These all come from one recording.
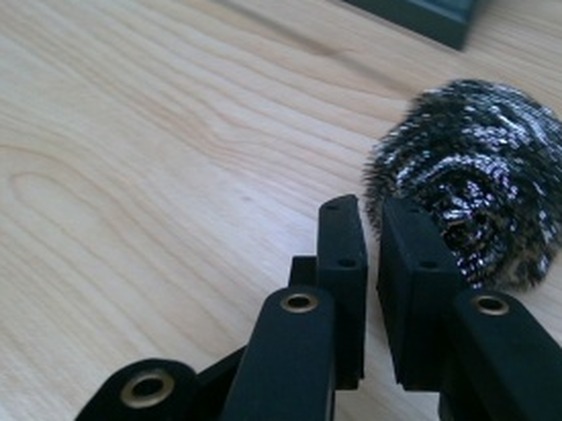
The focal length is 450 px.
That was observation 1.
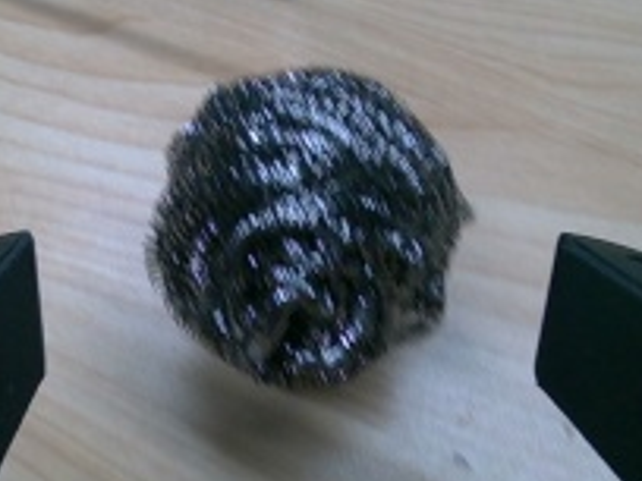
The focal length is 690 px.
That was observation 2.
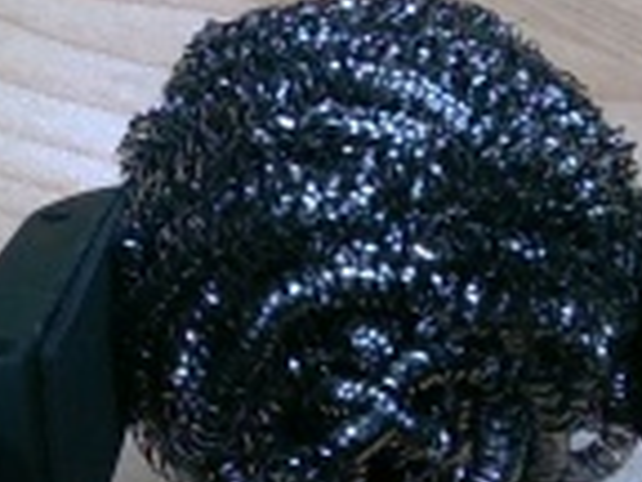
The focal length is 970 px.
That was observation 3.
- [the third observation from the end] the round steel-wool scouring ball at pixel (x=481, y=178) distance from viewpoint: 96 millimeters
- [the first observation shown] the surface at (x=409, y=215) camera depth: 88 millimeters
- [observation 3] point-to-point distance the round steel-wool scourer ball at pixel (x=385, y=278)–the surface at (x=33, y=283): 29 millimeters
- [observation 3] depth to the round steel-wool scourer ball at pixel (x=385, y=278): 72 millimeters
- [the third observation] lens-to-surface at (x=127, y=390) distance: 88 millimeters
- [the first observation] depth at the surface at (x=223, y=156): 164 millimeters
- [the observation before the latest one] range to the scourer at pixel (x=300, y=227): 106 millimeters
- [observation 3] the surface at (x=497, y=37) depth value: 86 millimeters
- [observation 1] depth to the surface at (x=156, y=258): 142 millimeters
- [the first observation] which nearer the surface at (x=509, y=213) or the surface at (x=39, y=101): the surface at (x=509, y=213)
